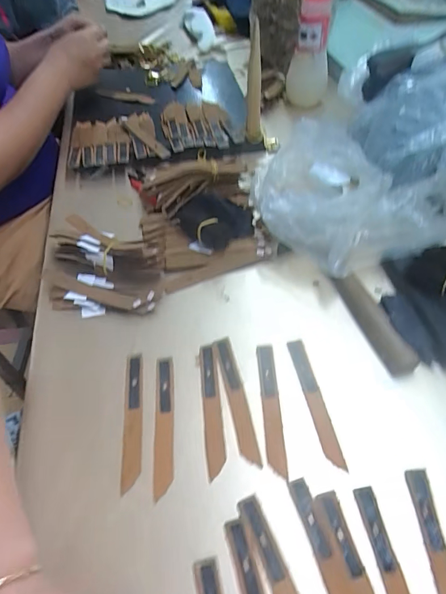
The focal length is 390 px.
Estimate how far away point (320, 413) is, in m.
0.360
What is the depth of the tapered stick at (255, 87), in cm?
54.8
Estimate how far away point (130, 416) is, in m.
0.355
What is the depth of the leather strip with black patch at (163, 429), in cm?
35.4
